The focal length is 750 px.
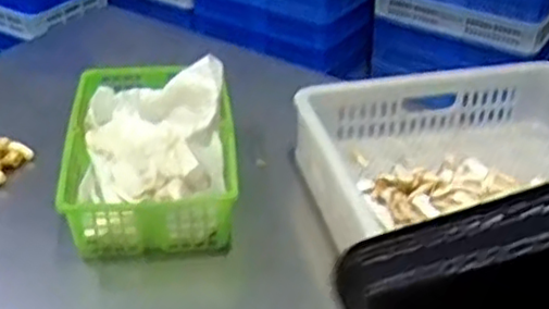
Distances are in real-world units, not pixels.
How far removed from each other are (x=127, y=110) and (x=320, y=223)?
0.343m

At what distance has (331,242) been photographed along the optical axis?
87.8 cm

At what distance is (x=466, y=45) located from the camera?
270.0 cm

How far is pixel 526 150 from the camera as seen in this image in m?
1.118

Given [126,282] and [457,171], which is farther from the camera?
[457,171]

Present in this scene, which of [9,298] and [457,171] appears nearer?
[9,298]

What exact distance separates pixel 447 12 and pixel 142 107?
1571 mm

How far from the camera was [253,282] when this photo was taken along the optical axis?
0.859 m

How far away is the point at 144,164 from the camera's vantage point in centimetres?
96.2

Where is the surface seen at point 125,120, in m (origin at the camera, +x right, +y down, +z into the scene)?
(-0.213, -0.049, 1.078)

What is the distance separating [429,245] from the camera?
34.0 cm

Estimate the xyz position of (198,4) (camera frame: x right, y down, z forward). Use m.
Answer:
(-0.294, -0.578, 2.889)

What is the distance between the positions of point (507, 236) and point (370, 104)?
2.347ft

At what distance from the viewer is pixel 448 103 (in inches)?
43.09

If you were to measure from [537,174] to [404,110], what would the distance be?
206 millimetres

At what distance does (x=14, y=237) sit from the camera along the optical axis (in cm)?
88.6

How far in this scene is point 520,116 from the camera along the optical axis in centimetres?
113.1

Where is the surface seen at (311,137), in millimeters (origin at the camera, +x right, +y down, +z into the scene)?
(46, -21, 923)

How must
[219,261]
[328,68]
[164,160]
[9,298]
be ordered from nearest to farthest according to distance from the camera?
[9,298]
[219,261]
[164,160]
[328,68]

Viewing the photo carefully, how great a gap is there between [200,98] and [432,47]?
1.909 m

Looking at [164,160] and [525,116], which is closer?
[164,160]

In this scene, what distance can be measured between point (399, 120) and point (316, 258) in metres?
0.283

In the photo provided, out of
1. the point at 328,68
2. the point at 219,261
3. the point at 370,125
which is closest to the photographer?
the point at 219,261
